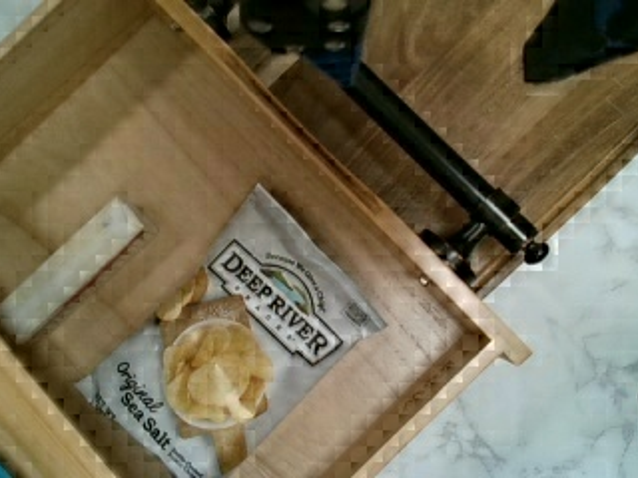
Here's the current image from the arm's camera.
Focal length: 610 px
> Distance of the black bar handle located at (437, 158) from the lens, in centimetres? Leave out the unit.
38.2
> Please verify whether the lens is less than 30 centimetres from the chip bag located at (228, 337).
no
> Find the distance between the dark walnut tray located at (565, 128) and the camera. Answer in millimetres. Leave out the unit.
449
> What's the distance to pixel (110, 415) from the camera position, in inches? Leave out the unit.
16.3
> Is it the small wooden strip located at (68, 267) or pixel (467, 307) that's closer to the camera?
pixel (467, 307)
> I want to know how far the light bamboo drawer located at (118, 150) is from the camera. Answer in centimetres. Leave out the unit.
46.5
